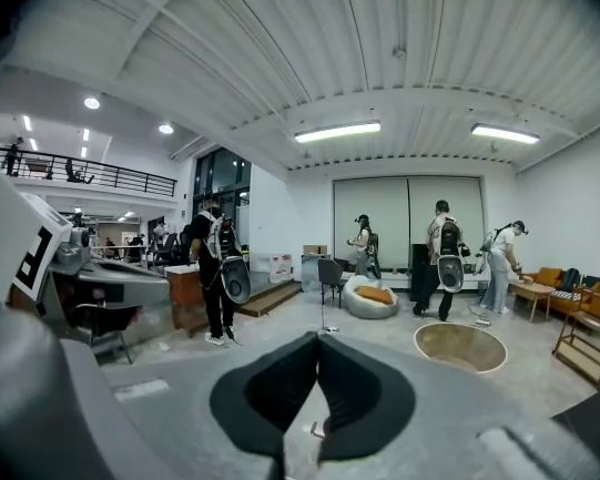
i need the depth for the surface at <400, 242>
The camera is 327 centimeters from the surface at <400, 242>.
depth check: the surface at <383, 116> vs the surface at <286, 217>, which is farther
I think the surface at <286, 217>.
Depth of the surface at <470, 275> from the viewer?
It's about 248 centimeters away.
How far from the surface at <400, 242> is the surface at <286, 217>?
Somewhere around 277 centimeters.
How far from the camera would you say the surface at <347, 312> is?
I'd estimate 234 centimeters.
